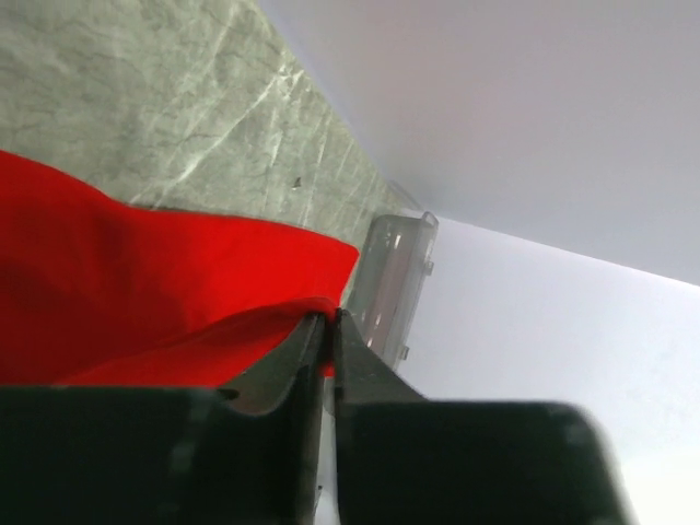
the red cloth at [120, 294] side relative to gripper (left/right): left
